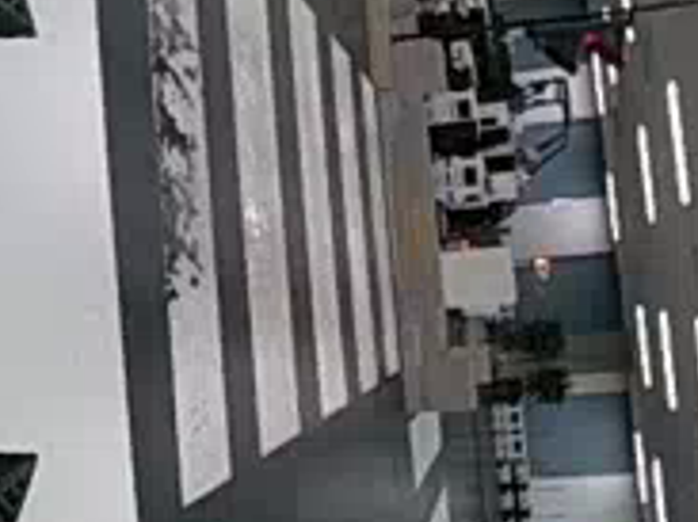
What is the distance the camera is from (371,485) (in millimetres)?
5048

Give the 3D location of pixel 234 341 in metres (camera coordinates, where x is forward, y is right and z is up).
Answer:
(3.031, -0.421, -0.292)

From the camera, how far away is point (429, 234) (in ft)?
25.11

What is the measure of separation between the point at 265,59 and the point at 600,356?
12.08 meters

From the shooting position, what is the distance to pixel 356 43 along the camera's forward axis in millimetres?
5981

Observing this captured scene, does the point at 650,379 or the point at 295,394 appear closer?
the point at 295,394

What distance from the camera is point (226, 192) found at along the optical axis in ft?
10.12

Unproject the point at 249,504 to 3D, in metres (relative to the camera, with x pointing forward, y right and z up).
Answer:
(3.025, -0.363, -0.887)

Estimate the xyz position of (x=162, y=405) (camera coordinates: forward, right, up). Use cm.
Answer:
(240.3, -54.4, -42.0)

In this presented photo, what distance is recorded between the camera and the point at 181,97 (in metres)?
2.73

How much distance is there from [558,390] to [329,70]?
10.81 meters

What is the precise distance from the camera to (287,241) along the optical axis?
3.81m

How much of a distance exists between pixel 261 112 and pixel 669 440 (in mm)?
8911

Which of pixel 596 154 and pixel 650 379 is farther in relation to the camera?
pixel 596 154

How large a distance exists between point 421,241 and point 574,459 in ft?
28.25

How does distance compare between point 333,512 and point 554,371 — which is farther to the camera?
point 554,371

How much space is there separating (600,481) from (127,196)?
13.64m

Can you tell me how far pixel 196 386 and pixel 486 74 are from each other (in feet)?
26.00

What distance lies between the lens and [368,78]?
6.33m

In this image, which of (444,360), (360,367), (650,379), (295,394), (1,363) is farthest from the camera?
(650,379)

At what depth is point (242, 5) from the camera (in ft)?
11.35

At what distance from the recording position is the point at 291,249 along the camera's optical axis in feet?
12.63

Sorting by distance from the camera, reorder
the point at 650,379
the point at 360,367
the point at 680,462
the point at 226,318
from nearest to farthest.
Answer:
1. the point at 226,318
2. the point at 360,367
3. the point at 680,462
4. the point at 650,379
